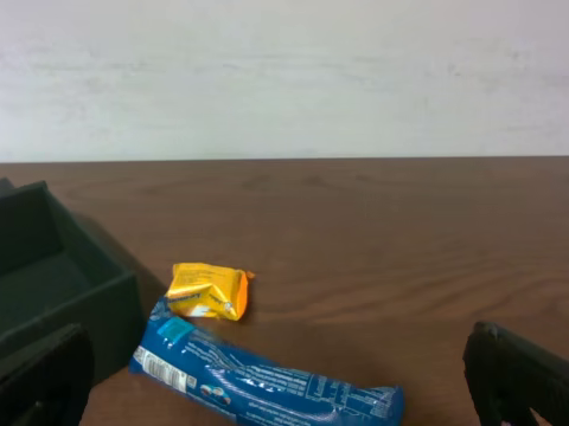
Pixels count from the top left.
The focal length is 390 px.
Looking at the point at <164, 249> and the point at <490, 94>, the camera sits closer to the point at <164, 249>.
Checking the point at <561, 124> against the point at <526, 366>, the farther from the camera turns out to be the point at <561, 124>.
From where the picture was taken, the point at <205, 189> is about twenty inches away.
